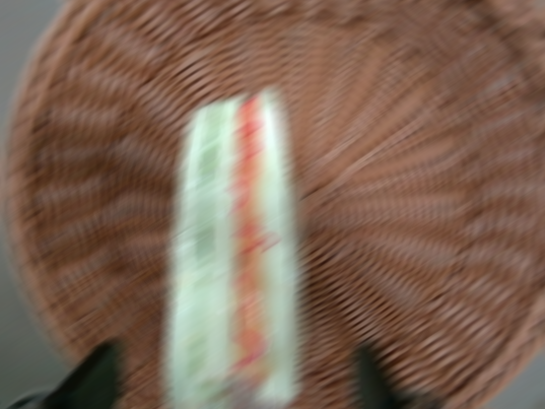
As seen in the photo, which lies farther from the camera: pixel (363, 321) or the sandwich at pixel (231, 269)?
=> pixel (363, 321)
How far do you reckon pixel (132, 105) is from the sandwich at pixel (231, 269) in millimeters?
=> 128 mm
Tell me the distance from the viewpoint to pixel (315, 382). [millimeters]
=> 253 mm
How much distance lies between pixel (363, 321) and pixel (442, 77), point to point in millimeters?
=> 151 mm
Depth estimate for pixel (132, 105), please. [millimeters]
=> 227 mm
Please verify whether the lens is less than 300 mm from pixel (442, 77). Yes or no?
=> yes
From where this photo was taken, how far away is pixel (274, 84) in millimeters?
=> 222 mm
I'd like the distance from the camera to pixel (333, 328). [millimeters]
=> 251 mm
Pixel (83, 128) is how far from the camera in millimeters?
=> 213 mm
